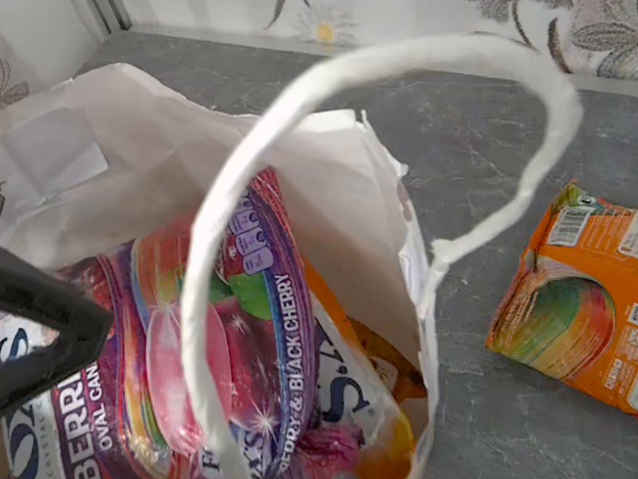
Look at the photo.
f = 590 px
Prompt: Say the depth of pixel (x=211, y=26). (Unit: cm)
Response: 72.6 cm

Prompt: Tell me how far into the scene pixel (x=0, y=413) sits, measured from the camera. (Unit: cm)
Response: 14.3 cm

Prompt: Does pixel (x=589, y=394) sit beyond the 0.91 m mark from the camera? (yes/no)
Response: no

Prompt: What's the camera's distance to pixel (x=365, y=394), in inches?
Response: 9.3 in

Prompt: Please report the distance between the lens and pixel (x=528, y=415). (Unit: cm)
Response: 41.1 cm

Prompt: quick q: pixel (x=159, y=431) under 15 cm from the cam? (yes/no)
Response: no

